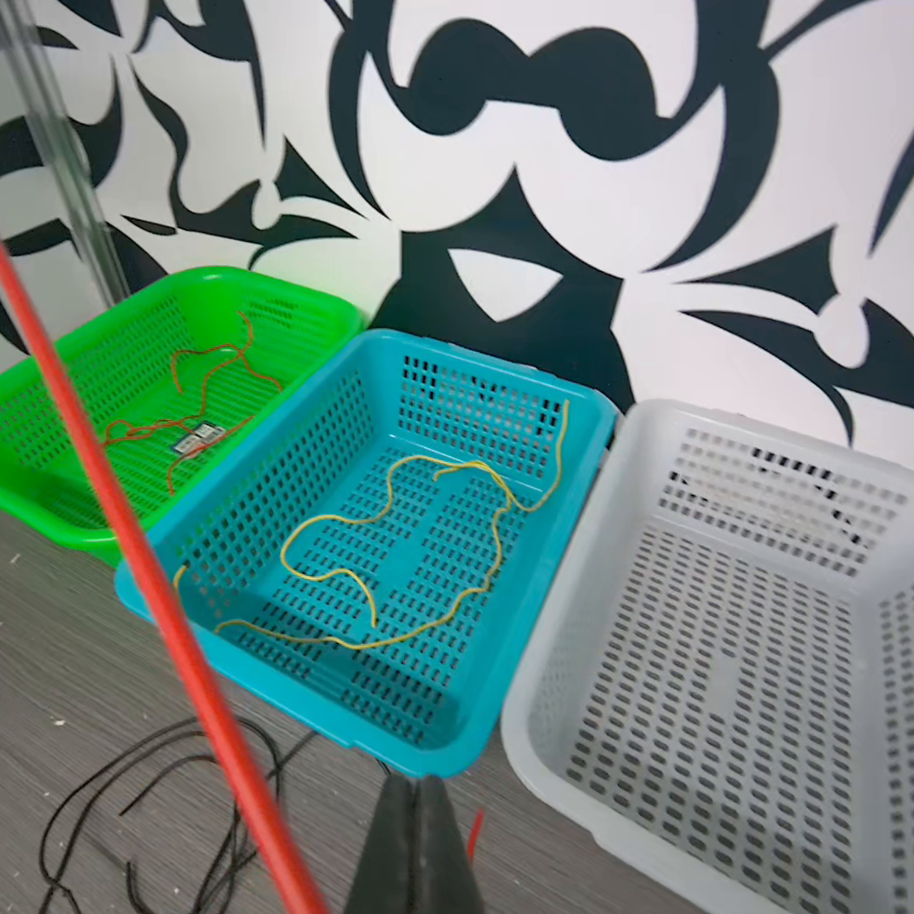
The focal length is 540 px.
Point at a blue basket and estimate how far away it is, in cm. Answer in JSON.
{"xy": [402, 396], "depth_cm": 57.0}
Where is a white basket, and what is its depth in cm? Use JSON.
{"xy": [780, 706], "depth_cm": 39.3}
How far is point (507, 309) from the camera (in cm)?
56.5
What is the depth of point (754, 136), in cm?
39.3
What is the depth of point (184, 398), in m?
0.64
